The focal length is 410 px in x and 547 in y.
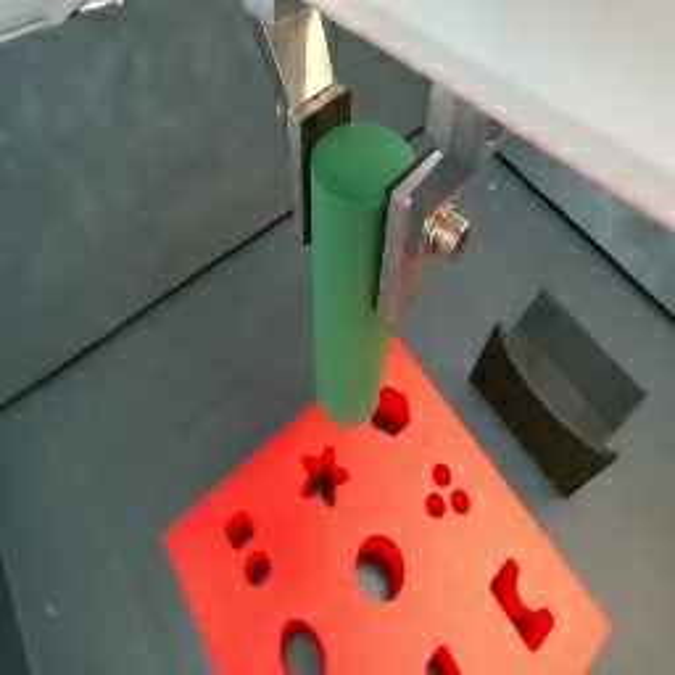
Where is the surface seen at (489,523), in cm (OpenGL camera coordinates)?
(12.1, -10.4, -31.2)

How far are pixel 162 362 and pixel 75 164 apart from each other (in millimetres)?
161

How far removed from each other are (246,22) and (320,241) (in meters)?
0.399

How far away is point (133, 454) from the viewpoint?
14.68 inches

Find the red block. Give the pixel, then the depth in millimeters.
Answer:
(399, 541), 304 millimeters

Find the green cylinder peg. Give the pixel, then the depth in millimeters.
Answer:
(346, 278), 135 millimeters

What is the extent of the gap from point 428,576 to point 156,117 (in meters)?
0.403

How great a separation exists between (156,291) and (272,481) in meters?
0.216

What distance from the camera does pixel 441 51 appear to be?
7.0 centimetres

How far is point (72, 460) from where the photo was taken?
368mm

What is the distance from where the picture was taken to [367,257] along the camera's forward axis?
0.422 feet

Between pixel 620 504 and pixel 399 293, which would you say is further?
pixel 620 504

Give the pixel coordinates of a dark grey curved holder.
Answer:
[557,391]

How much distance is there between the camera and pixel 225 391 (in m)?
0.402

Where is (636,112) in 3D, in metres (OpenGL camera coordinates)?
(0.043, 0.024, -0.058)

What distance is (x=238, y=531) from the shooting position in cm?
32.3

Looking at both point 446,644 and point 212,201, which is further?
point 212,201

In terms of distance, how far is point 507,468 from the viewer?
1.258 ft

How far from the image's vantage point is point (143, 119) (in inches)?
16.11

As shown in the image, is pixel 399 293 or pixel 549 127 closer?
pixel 549 127
